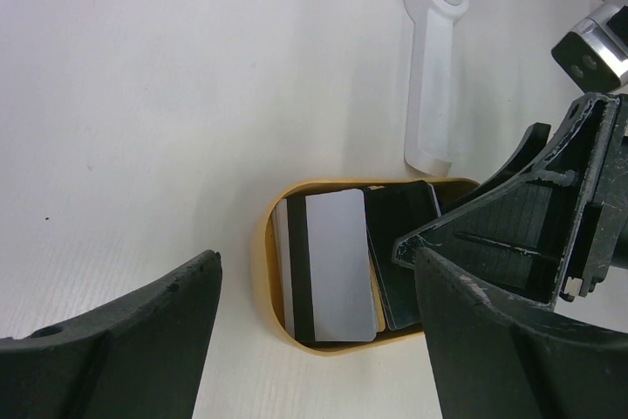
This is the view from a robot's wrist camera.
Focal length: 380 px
Q1. What is the projected distance from the fingertips to the tan tray at (453, 188) along the approach direction? [inches] Return JSON.
A1. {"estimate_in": 4.1}

Q2. Quick one: lateral offset from the jaws to the tan tray at (453, 188)? [inches] Return JSON. Count right as positive.
A2. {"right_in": 3.8}

Q3. Sighting down the gripper, is the black card at (401, 205) within 1.5 in of that line? Return JSON.
A3. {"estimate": false}

Q4. how far till the fingertips are even with the black card at (401, 205)
[inches] Return JSON.
A4. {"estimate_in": 3.2}

